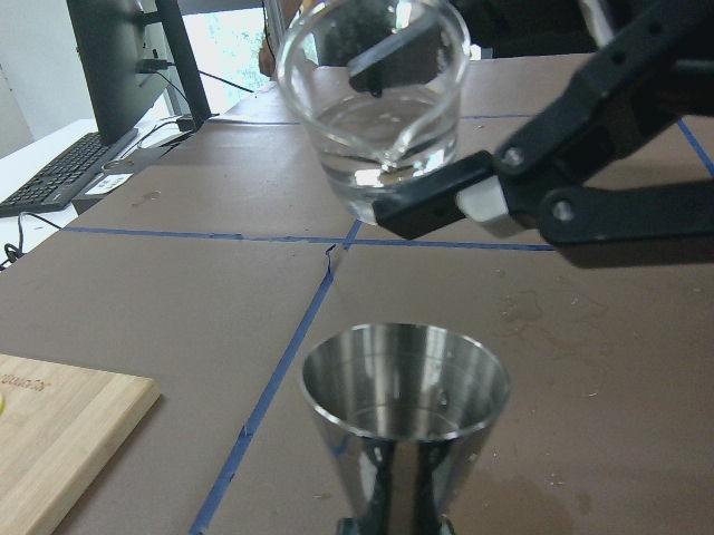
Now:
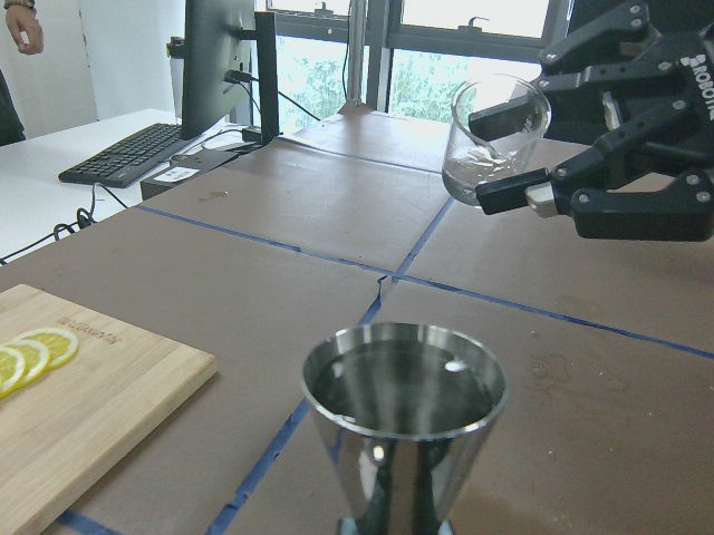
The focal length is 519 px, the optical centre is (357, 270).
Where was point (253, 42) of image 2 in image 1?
[160, 25]
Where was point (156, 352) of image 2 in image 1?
[89, 390]
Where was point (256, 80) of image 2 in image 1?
[172, 65]
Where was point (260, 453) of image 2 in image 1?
[214, 476]
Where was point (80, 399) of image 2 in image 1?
[8, 463]
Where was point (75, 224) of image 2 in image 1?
[7, 261]
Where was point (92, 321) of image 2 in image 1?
[17, 370]
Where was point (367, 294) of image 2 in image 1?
[317, 269]
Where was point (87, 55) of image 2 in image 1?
[6, 77]
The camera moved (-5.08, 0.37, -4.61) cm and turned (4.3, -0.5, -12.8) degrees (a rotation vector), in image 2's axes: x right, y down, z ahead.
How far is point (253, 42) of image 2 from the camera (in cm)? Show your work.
In image 1: (160, 25)
Lens distortion: small
With the camera's turn undone = (160, 25) rotated by (-4.3, 0.5, 12.8) degrees = (224, 36)
Shift in x = 224 − 253 = -29 px
Pixels from centre = 224 − 357 = -133 px
Depth = (focal length × move right − pixels from centre × move ahead) ÷ shift = (519 × (-5.08) − (-133) × (-4.61)) ÷ (-29) = (-2636.52 − 613.13) ÷ (-29) = -3249.65 ÷ (-29) = 112.1 cm
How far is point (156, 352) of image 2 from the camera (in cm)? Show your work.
In image 1: (89, 390)
Lens distortion: small
With the camera's turn undone = (89, 390) rotated by (-4.3, 0.5, 12.8) degrees = (66, 368)
Shift in x = 66 − 156 = -90 px
Pixels from centre = 66 − 357 = -291 px
Depth = (focal length × move right − pixels from centre × move ahead) ÷ shift = (519 × (-5.08) − (-291) × (-4.61)) ÷ (-90) = (-2636.52 − 1341.51) ÷ (-90) = -3978.03 ÷ (-90) = 44.2 cm
